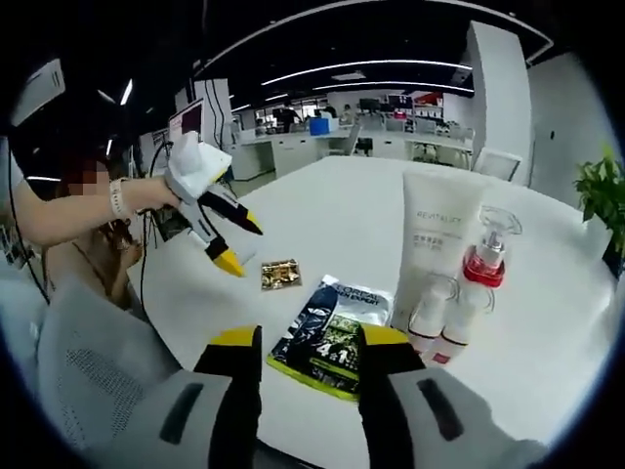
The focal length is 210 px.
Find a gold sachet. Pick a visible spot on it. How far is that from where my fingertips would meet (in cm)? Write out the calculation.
Where the fingertips would meet: at (327, 318), depth: about 12.8 cm
Gold sachet: at (280, 275), depth: about 33.1 cm
Forward = object depth - fingertip depth = 33.1 - 12.8 = 20.3 cm
Right of the fingertips: about -5.9 cm
Down from the fingertips: about 1.1 cm
Straight-line distance = sqrt(forward^2 + right^2 + down^2) = sqrt(20.3^2 + (-5.9)^2 + 1.1^2) = 21.2 cm
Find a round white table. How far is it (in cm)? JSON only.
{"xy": [342, 210], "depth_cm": 50.9}
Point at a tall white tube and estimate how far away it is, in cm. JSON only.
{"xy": [436, 234], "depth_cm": 12.4}
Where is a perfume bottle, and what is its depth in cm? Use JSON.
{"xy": [485, 260], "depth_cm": 11.0}
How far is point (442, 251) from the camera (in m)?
0.12
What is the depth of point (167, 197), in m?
0.23
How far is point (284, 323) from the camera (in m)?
0.25
